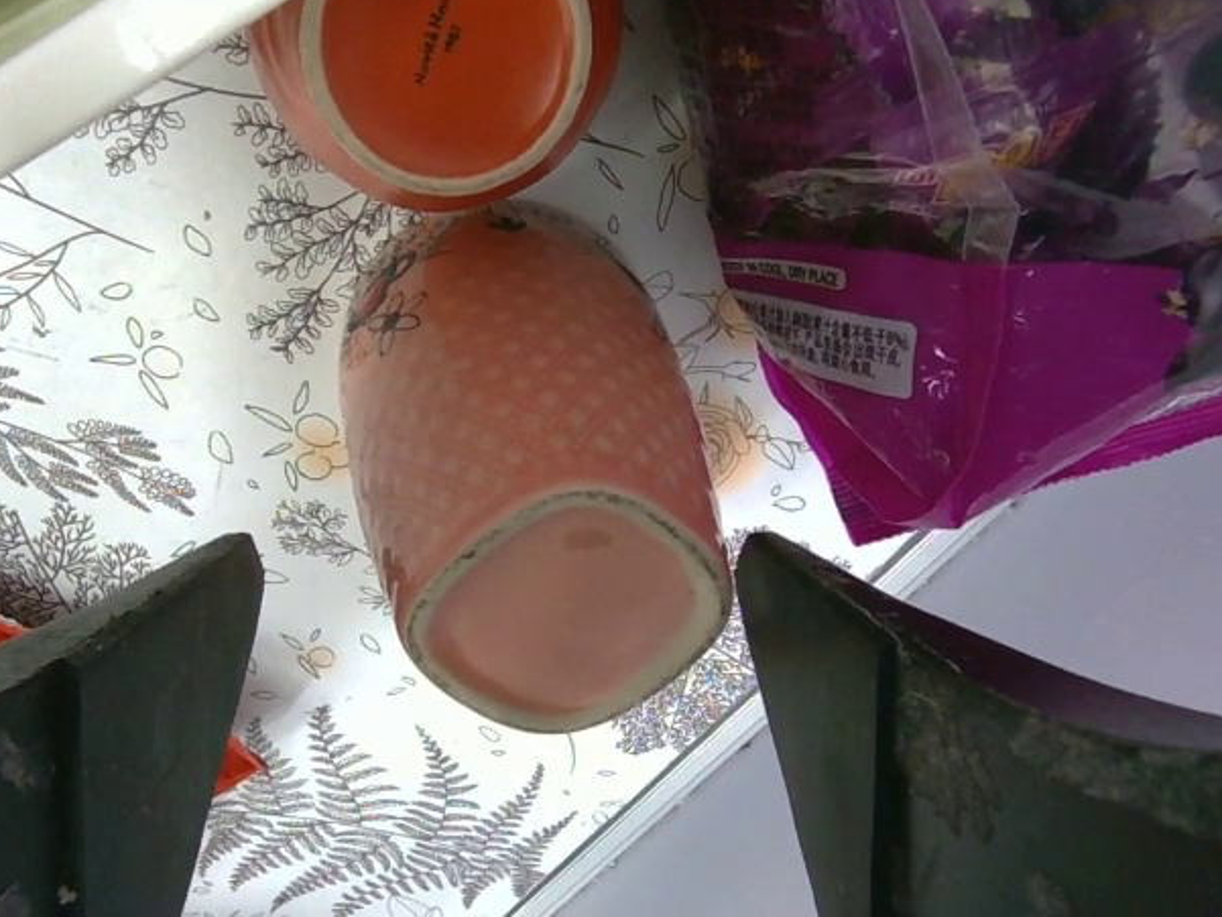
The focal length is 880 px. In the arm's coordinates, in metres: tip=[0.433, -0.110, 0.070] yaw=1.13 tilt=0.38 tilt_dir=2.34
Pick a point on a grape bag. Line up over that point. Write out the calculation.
Grape bag: at (1023, 129)
Going straight down, the gripper lands at: (497, 547)
Offset right in the image ~ 0.067 m
Offset up in the image ~ 0.068 m
Image right, in the arm's axes = (cos(yaw), sin(yaw)) = (cos(1.13), sin(1.13)) = (0.427, 0.904)
Image up, in the arm's axes = (-sin(yaw), cos(yaw)) = (-0.904, 0.427)
Move = offset right * image right + offset up * image up = 0.067 * (0.427, 0.904) + 0.068 * (-0.904, 0.427) = (-0.033, 0.090) m
Goal = tip + move = (0.433, -0.110) + (-0.033, 0.090) = (0.400, -0.020) m
Length of the move = sqrt((-0.033)**2 + 0.090**2) = 0.096 m
Lined up before the move (within 0.02 m)? 0.096 >= 0.02, so no
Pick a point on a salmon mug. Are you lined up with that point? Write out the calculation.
Salmon mug: at (533, 484)
Going straight down, the gripper lands at: (497, 547)
Offset right in the image ~ 0.002 m
Offset up in the image ~ 0.028 m
Image right, in the arm's axes = (cos(yaw), sin(yaw)) = (cos(1.13), sin(1.13)) = (0.427, 0.904)
Image up, in the arm's axes = (-sin(yaw), cos(yaw)) = (-0.904, 0.427)
Move = offset right * image right + offset up * image up = 0.002 * (0.427, 0.904) + 0.028 * (-0.904, 0.427) = (-0.024, 0.014) m
Goal = tip + move = (0.433, -0.110) + (-0.024, 0.014) = (0.409, -0.096) m
Length of the move = sqrt((-0.024)**2 + 0.014**2) = 0.028 m
Lined up (within 0.02 m)? 0.028 >= 0.02, so no
